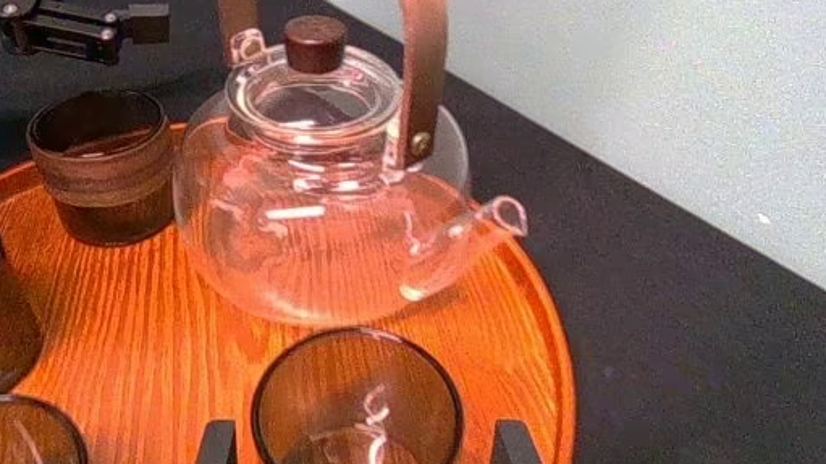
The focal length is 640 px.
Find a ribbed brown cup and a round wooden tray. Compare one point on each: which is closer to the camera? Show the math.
Ribbed brown cup: pixel (75, 141), depth ≈ 35.4 cm
Round wooden tray: pixel (147, 359), depth ≈ 28.7 cm
Compare the depths: 28.7 < 35.4
Closer to the camera: round wooden tray
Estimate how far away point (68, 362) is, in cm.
28.5
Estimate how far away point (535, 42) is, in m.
0.431
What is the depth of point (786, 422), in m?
0.267
